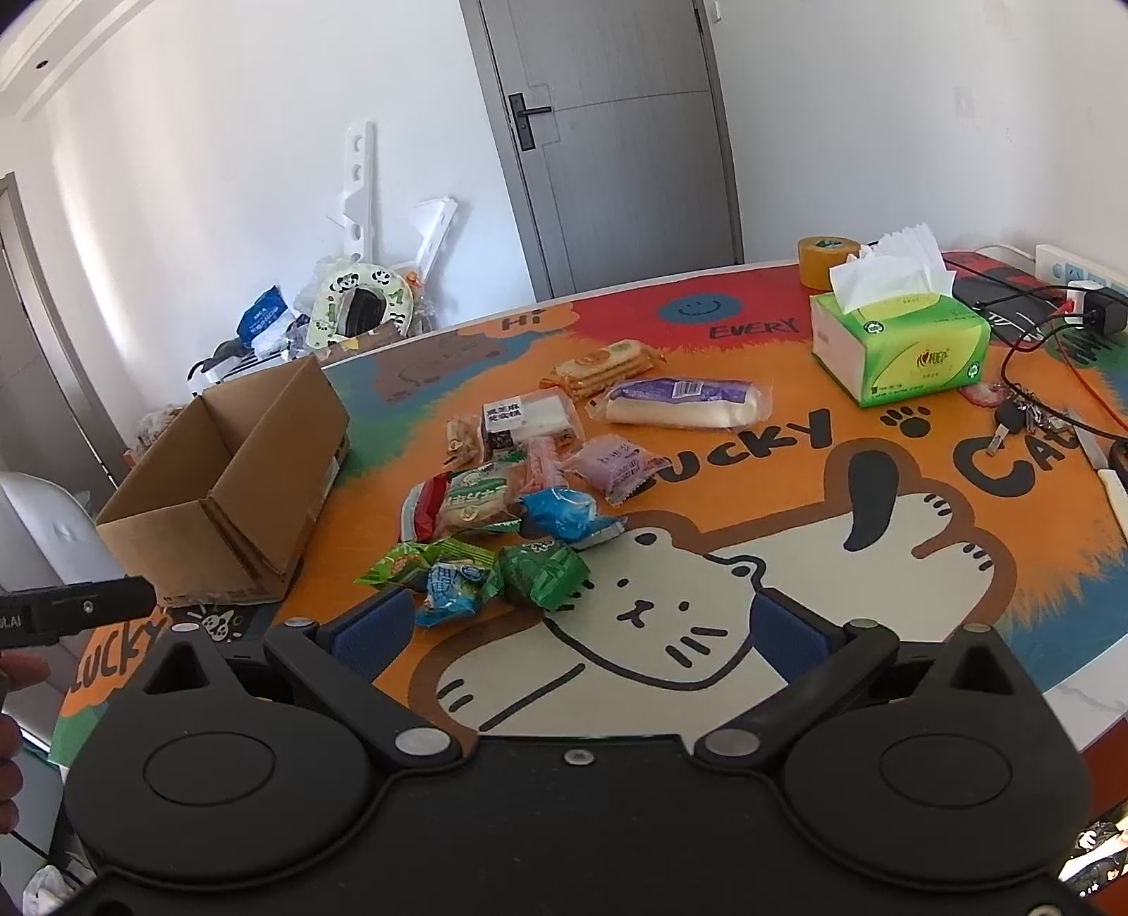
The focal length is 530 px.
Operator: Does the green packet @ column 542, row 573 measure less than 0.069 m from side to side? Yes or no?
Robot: yes
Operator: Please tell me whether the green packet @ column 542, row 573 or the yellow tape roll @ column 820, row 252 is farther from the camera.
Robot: the yellow tape roll
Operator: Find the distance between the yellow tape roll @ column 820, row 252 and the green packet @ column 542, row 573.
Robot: 0.50 m
